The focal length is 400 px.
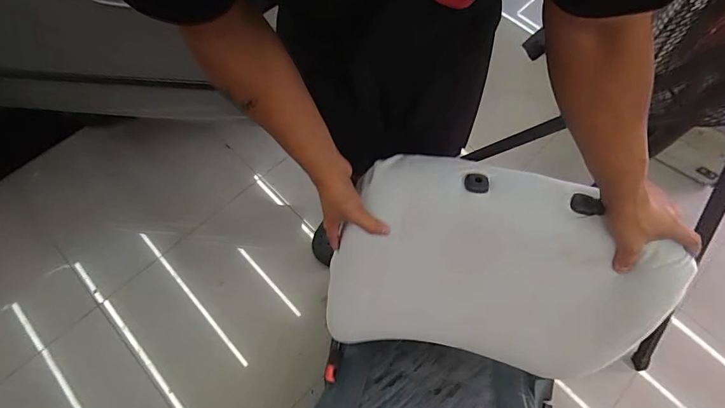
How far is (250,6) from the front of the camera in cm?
43.9

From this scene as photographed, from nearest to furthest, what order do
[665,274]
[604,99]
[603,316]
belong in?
[604,99] < [665,274] < [603,316]

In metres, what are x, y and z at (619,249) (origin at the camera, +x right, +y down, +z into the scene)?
(0.348, 0.062, 0.536)

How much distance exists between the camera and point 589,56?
1.284 ft

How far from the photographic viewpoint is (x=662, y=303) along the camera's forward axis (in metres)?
0.565

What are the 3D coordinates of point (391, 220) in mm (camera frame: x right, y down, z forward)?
(42, 24, 579)

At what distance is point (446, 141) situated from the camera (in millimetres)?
730

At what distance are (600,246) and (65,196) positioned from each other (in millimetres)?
1723

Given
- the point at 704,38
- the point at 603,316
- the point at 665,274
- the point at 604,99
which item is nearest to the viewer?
the point at 604,99

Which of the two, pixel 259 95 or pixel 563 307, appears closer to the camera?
pixel 259 95

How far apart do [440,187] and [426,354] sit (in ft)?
1.932

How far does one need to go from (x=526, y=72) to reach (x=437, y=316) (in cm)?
81.1

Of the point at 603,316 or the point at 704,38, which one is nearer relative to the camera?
the point at 603,316

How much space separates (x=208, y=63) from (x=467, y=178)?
1.188ft

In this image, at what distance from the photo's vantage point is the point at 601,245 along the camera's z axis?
0.559 m

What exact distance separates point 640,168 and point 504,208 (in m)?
0.167

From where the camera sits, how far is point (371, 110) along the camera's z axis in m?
0.657

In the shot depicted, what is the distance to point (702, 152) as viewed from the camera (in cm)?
124.1

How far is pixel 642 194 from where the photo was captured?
1.583 feet

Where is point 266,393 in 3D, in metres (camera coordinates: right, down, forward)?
(-0.276, 0.548, 1.141)

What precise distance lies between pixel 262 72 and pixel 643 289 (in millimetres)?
592

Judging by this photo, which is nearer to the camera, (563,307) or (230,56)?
(230,56)

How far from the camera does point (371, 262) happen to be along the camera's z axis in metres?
0.658
